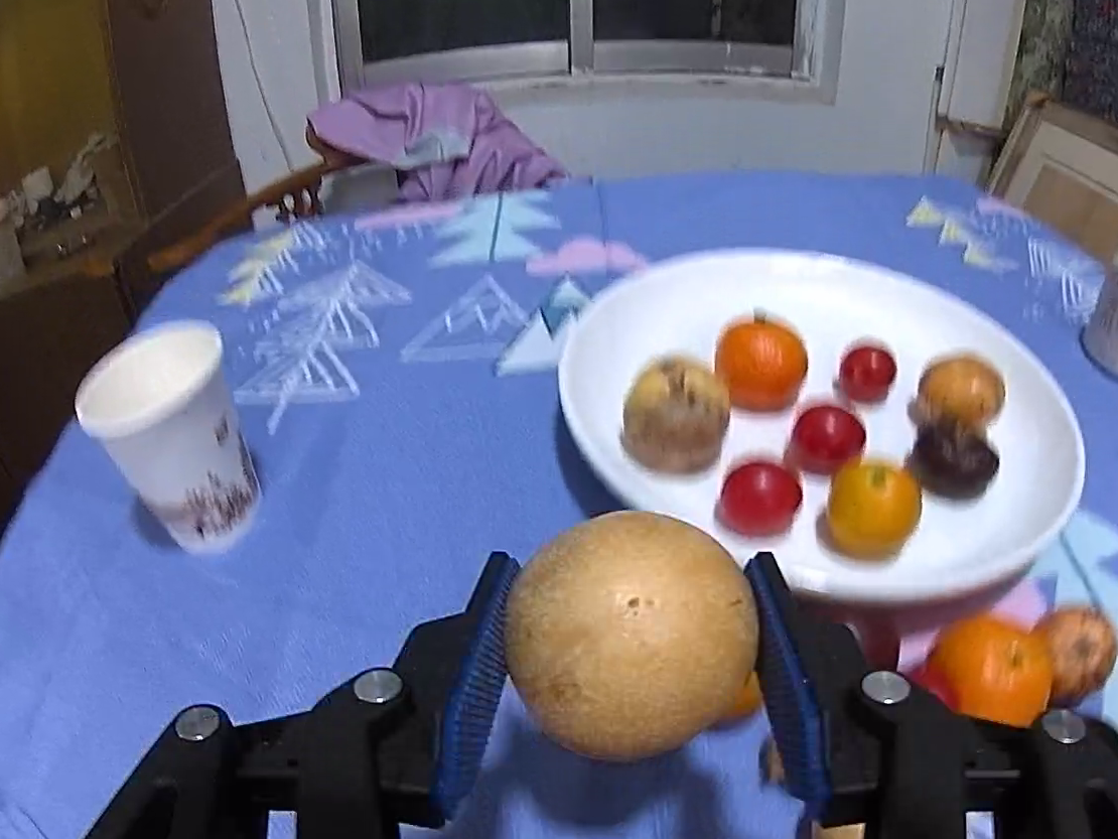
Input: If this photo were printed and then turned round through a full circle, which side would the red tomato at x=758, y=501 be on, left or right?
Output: Right
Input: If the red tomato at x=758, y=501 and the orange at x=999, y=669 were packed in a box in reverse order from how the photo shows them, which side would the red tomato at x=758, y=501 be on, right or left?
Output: Right
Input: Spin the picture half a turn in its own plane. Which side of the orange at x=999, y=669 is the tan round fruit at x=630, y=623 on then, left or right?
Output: Right
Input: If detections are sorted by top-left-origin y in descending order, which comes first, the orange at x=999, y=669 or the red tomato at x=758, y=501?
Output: The orange
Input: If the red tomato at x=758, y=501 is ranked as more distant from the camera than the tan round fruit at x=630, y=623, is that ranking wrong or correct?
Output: Correct
